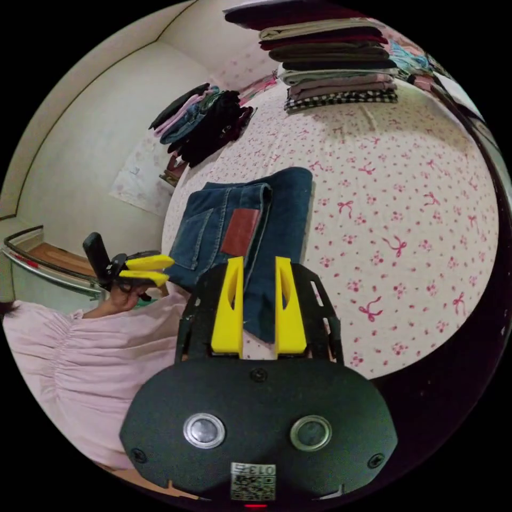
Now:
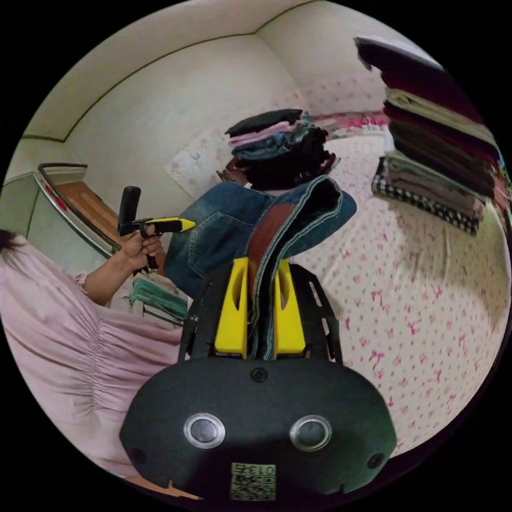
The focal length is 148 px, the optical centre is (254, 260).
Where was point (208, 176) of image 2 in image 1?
[154, 184]
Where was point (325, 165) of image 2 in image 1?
[243, 116]
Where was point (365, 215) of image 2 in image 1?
[284, 129]
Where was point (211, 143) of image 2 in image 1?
[145, 153]
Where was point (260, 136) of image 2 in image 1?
[178, 115]
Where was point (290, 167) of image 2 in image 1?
[212, 129]
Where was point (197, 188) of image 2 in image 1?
[147, 200]
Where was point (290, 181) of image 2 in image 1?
[217, 141]
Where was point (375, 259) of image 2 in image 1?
[303, 146]
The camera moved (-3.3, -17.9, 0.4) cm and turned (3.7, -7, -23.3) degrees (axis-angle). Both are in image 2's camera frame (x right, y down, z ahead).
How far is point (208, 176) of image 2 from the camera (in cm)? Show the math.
Same point in image 1: (154, 184)
Lens distortion: too large to triangulate
Estimated depth: about 172.5 cm
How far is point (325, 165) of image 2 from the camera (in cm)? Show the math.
Same point in image 1: (243, 116)
Lens distortion: too large to triangulate
Estimated depth: about 50.9 cm
